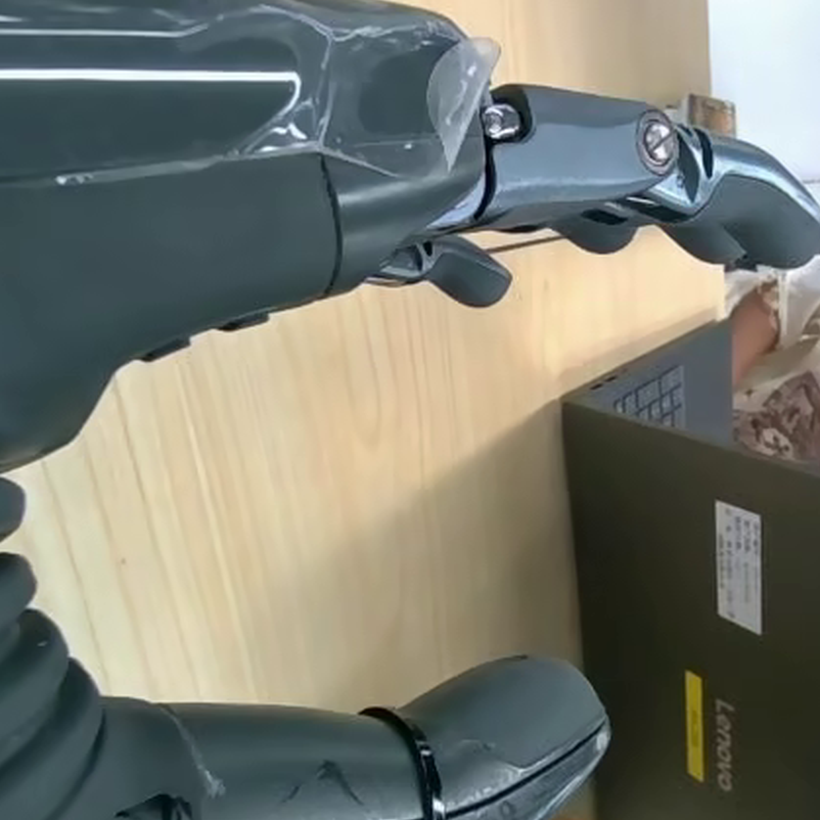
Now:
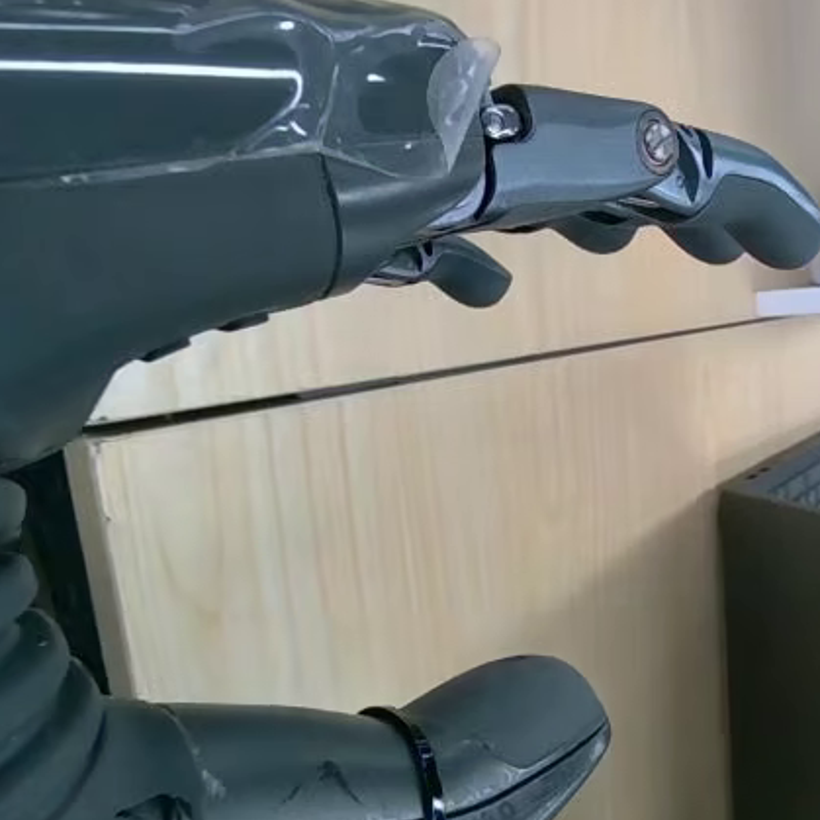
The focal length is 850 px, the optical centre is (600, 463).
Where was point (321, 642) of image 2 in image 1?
[108, 579]
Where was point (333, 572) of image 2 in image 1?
[115, 511]
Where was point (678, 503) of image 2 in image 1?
[516, 417]
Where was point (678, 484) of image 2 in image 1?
[516, 398]
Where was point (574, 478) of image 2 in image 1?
[394, 400]
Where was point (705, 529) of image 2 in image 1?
[548, 439]
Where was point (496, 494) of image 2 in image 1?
[302, 421]
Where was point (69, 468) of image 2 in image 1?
out of view
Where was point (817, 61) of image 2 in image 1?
out of view
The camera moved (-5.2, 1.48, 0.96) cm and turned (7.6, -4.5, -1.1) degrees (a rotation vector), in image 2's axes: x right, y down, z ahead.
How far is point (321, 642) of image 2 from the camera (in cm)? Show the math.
In image 1: (108, 579)
Lens distortion: small
Corrected for the turn = (108, 579) rotated by (-7.6, 4.5, 1.1) degrees = (179, 681)
Parallax in x = 179 − 321 = -142 px
Pixels from centre = 179 − 600 = -421 px
Depth = (focal length × move right − pixels from centre × move ahead) / parallax = (850 × (-5.2) − (-421) × 0.96) / (-142) = (-4420 − (-404.16)) / (-142) = -4015.84 / (-142) = 28.3 cm
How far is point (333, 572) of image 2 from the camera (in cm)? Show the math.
In image 1: (115, 511)
Lens distortion: small
Corrected for the turn = (115, 511) rotated by (-7.6, 4.5, 1.1) degrees = (191, 613)
Parallax in x = 191 − 333 = -142 px
Pixels from centre = 191 − 600 = -409 px
Depth = (focal length × move right − pixels from centre × move ahead) / parallax = (850 × (-5.2) − (-409) × 0.96) / (-142) = (-4420 − (-392.64)) / (-142) = -4027.36 / (-142) = 28.4 cm
